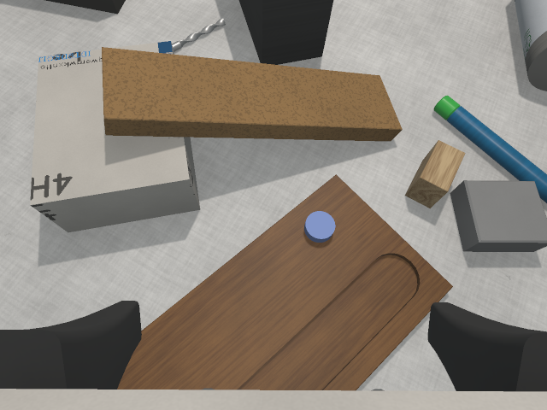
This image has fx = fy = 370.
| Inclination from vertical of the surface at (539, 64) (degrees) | 0 deg |
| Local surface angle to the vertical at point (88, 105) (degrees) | 90 deg |
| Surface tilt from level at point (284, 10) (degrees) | 90 deg |
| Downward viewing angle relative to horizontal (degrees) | 66 deg |
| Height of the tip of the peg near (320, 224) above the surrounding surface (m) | 0.007 m |
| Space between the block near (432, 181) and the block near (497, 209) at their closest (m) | 0.008 m |
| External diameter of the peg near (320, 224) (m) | 0.019 m |
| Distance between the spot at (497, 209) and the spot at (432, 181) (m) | 0.045 m |
